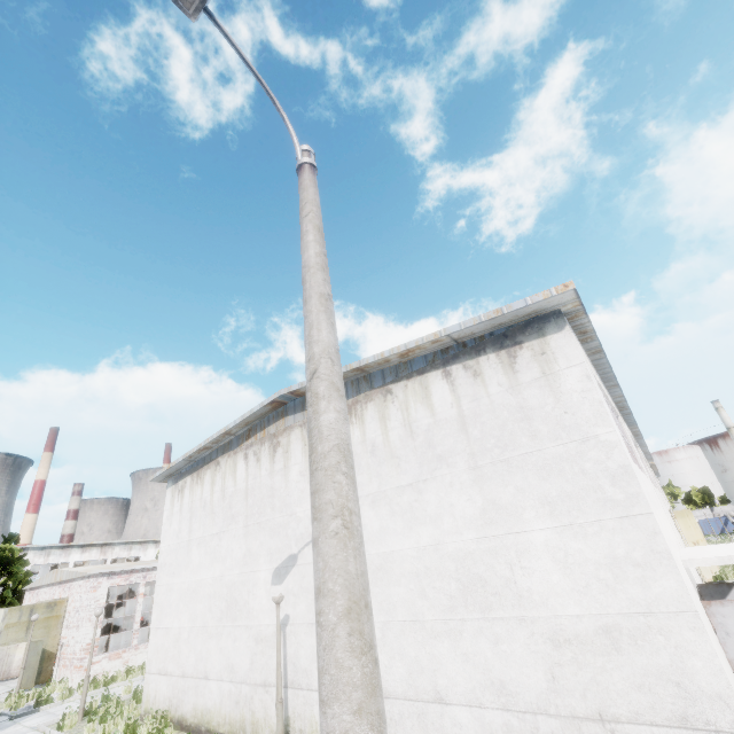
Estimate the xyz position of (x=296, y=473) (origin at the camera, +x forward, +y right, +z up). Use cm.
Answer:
(1116, -214, -322)

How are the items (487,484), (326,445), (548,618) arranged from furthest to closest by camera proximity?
(487,484), (548,618), (326,445)

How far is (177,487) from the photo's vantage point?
602 inches

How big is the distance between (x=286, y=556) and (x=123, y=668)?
18085mm

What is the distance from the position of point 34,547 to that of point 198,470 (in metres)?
46.5

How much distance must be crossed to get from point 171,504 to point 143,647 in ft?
41.4

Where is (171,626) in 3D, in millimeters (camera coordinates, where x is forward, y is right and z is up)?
(12797, -6818, -9058)

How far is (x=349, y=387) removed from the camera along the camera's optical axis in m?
10.8

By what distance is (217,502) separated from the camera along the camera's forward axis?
43.4 feet

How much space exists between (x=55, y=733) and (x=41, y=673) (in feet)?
38.7

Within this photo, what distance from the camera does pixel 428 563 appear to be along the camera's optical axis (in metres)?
7.86

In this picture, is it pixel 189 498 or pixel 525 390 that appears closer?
pixel 525 390

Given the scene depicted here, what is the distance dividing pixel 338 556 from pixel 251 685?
1058cm

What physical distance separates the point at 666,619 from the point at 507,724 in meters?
3.20

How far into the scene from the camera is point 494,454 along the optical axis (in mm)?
7656

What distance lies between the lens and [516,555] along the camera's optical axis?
6875 mm

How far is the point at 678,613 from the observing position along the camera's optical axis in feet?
17.6

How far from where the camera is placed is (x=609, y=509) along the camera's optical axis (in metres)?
6.21

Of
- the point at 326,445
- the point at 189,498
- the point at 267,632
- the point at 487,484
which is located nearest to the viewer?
the point at 326,445

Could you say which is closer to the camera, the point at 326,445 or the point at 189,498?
the point at 326,445

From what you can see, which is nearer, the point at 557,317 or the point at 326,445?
the point at 326,445

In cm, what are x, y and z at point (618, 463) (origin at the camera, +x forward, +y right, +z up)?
(632, 434, -167)

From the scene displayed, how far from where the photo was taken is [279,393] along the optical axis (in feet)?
38.8
